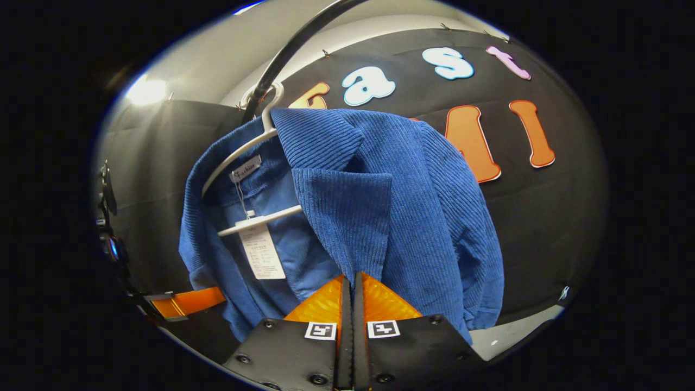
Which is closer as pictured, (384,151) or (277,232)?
(384,151)

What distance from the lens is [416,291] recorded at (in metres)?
0.15

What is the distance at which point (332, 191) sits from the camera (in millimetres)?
132

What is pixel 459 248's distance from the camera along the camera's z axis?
0.16m

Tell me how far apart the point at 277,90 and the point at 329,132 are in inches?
4.50

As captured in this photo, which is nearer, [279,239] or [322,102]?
[279,239]

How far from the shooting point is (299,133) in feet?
0.47

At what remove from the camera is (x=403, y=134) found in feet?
0.53

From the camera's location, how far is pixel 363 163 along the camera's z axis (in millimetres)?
160

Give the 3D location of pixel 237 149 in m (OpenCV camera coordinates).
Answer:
(-0.141, -0.072, 0.176)

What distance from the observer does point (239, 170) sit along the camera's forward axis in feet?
0.60

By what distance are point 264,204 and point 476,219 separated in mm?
247

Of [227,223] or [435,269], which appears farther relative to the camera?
[227,223]

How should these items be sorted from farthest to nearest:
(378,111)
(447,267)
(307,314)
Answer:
1. (378,111)
2. (447,267)
3. (307,314)

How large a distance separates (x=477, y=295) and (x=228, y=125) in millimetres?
1309

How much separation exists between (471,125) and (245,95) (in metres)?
0.67

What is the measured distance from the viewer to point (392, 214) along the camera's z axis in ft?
0.50

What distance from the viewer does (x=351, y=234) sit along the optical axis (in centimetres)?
13.9

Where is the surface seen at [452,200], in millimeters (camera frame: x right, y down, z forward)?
(108, 1, 158)

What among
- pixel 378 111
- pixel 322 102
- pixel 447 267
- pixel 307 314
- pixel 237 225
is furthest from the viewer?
pixel 322 102

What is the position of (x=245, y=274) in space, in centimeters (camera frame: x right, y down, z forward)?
(-14.5, 12.0, 19.0)

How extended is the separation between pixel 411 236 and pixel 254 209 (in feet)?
0.60

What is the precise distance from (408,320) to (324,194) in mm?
110
